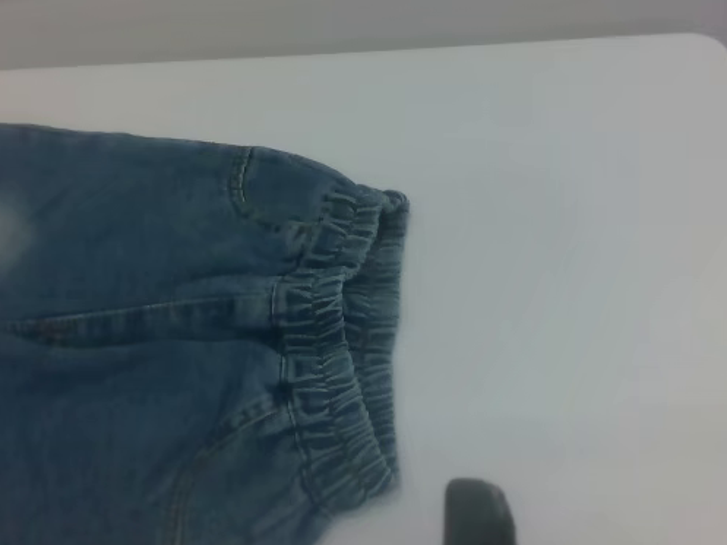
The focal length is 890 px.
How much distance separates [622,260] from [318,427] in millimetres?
231

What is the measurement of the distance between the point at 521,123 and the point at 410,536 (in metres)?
0.331

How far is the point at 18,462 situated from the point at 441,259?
0.926 feet

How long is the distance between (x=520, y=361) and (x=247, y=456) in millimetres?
172

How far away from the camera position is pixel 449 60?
0.714 meters

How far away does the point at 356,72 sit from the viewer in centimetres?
71.0

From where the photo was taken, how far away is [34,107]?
2.286ft

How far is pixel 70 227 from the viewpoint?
591mm

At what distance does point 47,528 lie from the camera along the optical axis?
0.450 m

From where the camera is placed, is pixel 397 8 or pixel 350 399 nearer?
pixel 350 399

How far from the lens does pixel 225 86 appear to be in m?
0.705

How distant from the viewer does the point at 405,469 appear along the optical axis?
0.488 m

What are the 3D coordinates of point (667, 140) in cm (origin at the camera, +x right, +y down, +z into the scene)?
(21.5, -9.3, 64.1)

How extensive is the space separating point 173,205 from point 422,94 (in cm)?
21.5

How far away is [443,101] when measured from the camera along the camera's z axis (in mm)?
683

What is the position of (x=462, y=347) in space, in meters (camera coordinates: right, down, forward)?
(0.060, 0.045, 0.539)

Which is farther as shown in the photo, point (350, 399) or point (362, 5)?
point (362, 5)

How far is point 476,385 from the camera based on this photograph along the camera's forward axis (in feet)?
1.709

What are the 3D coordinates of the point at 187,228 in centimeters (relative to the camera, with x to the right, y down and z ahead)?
(-11.5, -2.9, 58.3)

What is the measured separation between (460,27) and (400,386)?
35.0 cm

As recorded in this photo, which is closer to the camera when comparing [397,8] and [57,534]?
[57,534]
